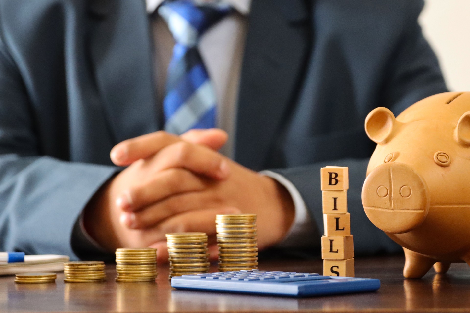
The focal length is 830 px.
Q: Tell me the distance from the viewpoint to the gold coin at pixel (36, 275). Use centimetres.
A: 52.3 cm
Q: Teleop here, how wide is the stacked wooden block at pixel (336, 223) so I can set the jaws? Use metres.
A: 0.015 m
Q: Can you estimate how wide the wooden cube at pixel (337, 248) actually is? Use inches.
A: 0.5 in
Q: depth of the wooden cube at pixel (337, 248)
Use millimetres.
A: 476 mm
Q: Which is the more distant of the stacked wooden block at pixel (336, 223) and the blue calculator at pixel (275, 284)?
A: the stacked wooden block
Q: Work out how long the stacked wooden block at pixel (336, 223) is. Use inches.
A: 2.5 in
